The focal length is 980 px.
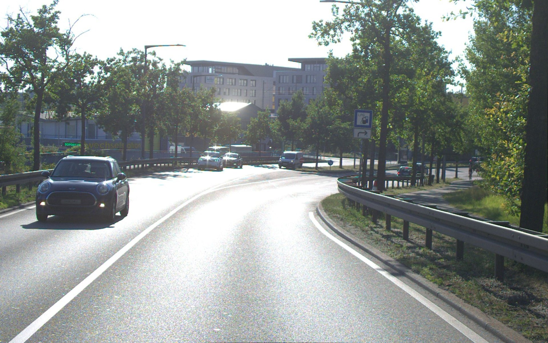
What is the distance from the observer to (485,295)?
10.1 metres

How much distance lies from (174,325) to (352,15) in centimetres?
1565

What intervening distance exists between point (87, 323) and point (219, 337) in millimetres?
1408

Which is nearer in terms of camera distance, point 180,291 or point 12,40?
point 180,291

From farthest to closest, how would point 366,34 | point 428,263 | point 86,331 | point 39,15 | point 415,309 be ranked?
point 39,15, point 366,34, point 428,263, point 415,309, point 86,331

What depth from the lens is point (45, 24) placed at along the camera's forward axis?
118 feet

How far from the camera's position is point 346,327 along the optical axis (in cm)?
878

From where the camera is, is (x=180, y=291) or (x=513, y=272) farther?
(x=513, y=272)

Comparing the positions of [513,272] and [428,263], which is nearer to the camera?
[513,272]

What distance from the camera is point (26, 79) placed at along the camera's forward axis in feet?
115

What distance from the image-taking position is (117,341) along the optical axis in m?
8.13

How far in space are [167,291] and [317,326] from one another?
8.83 feet

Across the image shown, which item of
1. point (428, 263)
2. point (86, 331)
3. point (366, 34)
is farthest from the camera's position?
point (366, 34)

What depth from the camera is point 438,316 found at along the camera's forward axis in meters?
9.47

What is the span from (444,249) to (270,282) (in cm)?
489

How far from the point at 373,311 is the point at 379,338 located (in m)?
1.36

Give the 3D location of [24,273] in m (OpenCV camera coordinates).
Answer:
(-3.14, 1.33, 12.41)

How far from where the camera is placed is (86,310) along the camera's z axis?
376 inches

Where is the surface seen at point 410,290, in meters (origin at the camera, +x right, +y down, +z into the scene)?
(1.59, 1.40, 11.26)

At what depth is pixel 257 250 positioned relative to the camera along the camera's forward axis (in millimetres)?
15777

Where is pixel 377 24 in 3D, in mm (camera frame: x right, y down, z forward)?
(2548, -3441, 23633)

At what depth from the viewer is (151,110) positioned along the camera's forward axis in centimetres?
6652

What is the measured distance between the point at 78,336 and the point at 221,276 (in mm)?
4236
